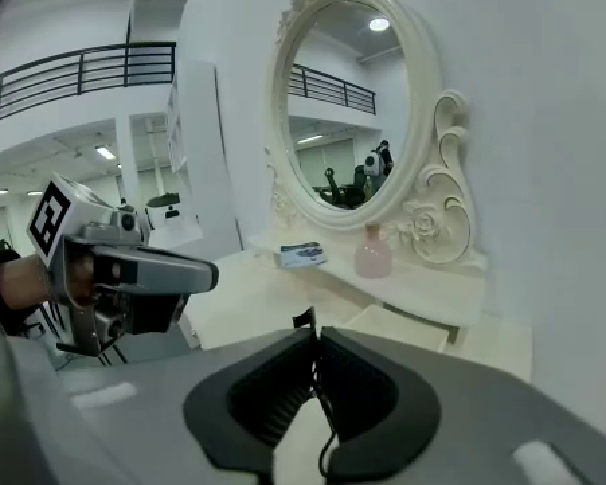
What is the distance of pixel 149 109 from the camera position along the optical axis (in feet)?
7.806

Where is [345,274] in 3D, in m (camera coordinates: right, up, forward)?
(0.090, -0.069, 0.420)

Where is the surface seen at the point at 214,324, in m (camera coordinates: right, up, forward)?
(-0.216, -0.201, 0.464)

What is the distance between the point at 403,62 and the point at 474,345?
54.0 centimetres

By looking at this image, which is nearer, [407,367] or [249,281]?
[407,367]

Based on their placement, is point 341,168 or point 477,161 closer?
point 477,161

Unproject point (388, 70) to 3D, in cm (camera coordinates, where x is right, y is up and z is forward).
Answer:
(17.1, 34.9, 30.9)

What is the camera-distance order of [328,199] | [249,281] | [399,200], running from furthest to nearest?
[249,281] > [328,199] > [399,200]

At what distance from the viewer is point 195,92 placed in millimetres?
1019

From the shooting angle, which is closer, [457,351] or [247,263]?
[457,351]

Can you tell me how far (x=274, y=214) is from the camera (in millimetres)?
770

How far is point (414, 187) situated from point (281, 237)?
18.97 inches

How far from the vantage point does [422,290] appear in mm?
318

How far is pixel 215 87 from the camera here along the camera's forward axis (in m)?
1.077

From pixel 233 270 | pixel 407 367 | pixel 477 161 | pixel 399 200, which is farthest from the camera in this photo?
pixel 233 270

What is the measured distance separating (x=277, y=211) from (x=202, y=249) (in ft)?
2.597

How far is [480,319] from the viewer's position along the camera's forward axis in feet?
1.021

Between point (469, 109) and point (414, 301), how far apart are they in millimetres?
341

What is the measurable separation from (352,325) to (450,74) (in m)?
0.464

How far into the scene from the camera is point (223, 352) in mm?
76

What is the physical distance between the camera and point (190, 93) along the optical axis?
100.5cm

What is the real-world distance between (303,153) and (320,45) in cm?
32.8

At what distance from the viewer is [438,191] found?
31.2 centimetres
